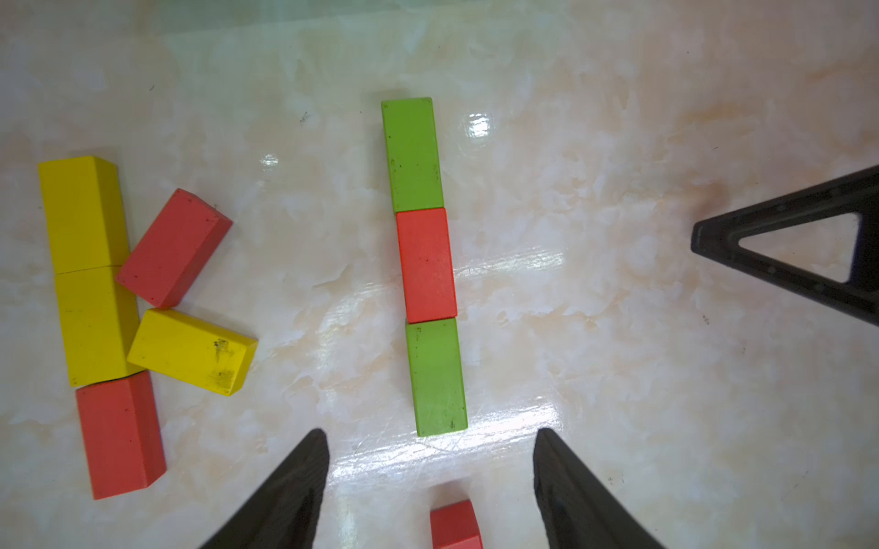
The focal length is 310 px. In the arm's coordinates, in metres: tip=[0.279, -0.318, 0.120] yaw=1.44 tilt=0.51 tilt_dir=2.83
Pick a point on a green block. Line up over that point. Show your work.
Green block: at (437, 377)
Spot straight below the gripper: (420, 368)
Gap right in the image ≈ 0.010 m
Gap up in the image ≈ -0.006 m
Image right, in the arm's axes = (cos(yaw), sin(yaw)) = (cos(1.44), sin(1.44)) = (0.130, 0.991)
Image up, in the arm's axes = (-sin(yaw), cos(yaw)) = (-0.991, 0.130)
Move = gap right × image right + gap up × image up = 0.010 × (0.130, 0.991) + (-0.006) × (-0.991, 0.130) = (0.007, 0.009) m
Target = tip + move = (0.279, -0.318) + (0.007, 0.009) = (0.286, -0.309) m
Distance to move = √(0.007² + 0.009²) = 0.011 m
Lined up already (within 0.02 m)? 0.011 < 0.02, so yes
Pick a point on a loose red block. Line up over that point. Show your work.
Loose red block: at (456, 525)
Spot straight below the gripper: (420, 368)
Gap right in the image ≈ 0.022 m
Gap up in the image ≈ -0.092 m
Image right, in the arm's axes = (cos(yaw), sin(yaw)) = (cos(1.44), sin(1.44)) = (0.130, 0.991)
Image up, in the arm's axes = (-sin(yaw), cos(yaw)) = (-0.991, 0.130)
Move = gap right × image right + gap up × image up = 0.022 × (0.130, 0.991) + (-0.092) × (-0.991, 0.130) = (0.094, 0.010) m
Target = tip + move = (0.279, -0.318) + (0.094, 0.010) = (0.373, -0.308) m
Distance to move = √(0.094² + 0.010²) = 0.095 m
Lined up already (within 0.02 m)? 0.095 ≥ 0.02, so no
